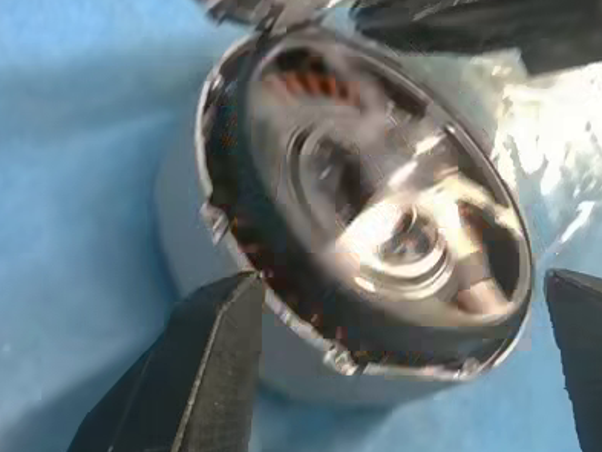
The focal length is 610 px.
Query: Where along the depth axis is the surface at column 238, row 310, counting from the camera? A rough figure will do.
Result: 9 centimeters
Query: The surface at column 363, row 438 — depth? A rough figure will do.
Result: 15 centimeters
Query: quick q: the surface at column 20, row 415 farther from cam than the surface at column 343, row 144? Write 1 for yes and 0 for no.
Result: 0
Query: How far away from the viewer does the surface at column 438, row 259 sit? A rough figure will do.
Result: 14 centimeters
Query: How far back from the lens is the surface at column 256, row 80? A rough figure will do.
Result: 13 centimeters
Query: I want to know how far the surface at column 25, row 163 is from the camera. A rough figure will do.
Result: 14 centimeters
Query: I'm wondering how far the surface at column 20, row 415 is from the surface at column 363, row 438. A rough figure will do.
Result: 8 centimeters
